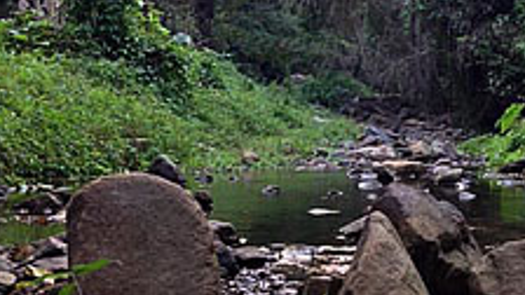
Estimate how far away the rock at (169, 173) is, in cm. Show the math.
Opposite edges: (147, 167), (187, 184)
Real size ≈ 30.1 cm
Apparent size = √((187 − 147)² + (184 − 167)²) = 43 px
Focal length ≈ 950 px
Depth = focal length × real size / apparent size = 950 × 30.1 / 43 = 665.0 cm
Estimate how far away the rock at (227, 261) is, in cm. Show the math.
Opposite edges: (217, 238), (233, 278)
Real size ≈ 19.3 cm
Apparent size = √((233 − 217)² + (278 − 238)²) = 43 px
Depth = focal length × real size / apparent size = 950 × 19.3 / 43 = 426.4 cm
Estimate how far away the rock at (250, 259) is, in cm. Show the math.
Opposite edges: (235, 258), (270, 258)
Real size ≈ 16.7 cm
Apparent size = 270 − 235 = 35 px
Depth = focal length × real size / apparent size = 950 × 16.7 / 35 = 453.3 cm
